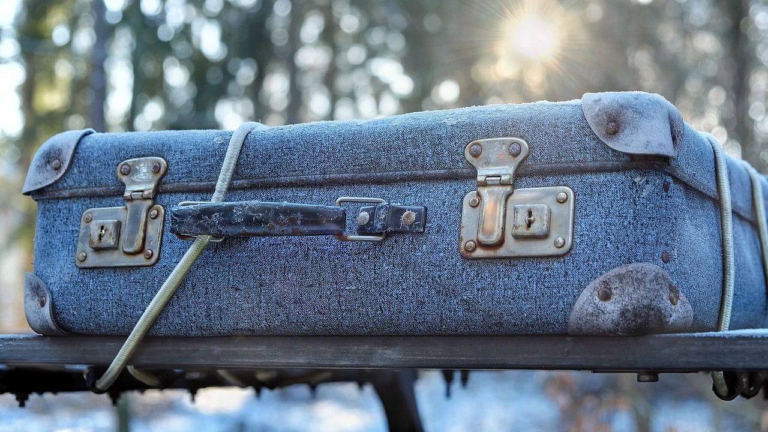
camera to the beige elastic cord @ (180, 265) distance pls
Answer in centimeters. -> 80.4 centimeters
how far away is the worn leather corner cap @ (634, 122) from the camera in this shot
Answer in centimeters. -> 70.8 centimeters
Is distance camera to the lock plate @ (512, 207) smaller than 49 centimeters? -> no
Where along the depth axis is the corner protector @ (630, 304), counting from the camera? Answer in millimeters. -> 703 millimeters
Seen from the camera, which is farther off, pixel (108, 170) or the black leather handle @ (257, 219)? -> pixel (108, 170)
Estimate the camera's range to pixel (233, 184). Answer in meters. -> 0.816 meters
